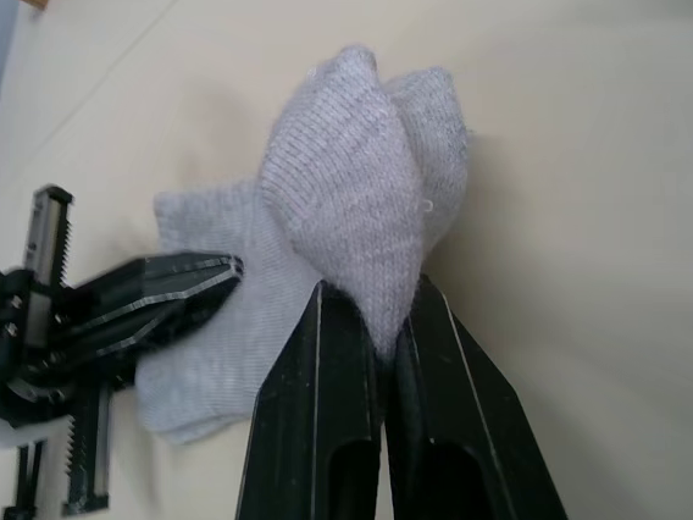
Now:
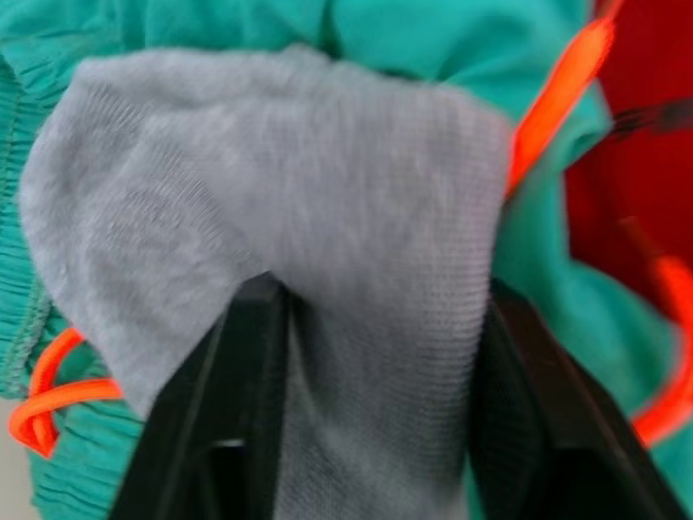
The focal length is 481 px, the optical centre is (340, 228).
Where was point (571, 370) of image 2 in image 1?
on the gripper
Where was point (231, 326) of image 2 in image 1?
on the gripper
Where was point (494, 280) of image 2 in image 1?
on the gripper
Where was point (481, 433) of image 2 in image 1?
on the gripper
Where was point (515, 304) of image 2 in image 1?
on the gripper
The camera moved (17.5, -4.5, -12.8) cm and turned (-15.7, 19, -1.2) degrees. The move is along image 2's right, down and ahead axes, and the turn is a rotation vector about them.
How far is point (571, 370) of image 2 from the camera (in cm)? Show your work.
Same point in image 1: it moves with the camera, so can't triangulate
Estimated depth ≈ 6.5 cm
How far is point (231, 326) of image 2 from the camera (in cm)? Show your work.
Same point in image 1: it moves with the camera, so can't triangulate
Estimated depth ≈ 7.2 cm
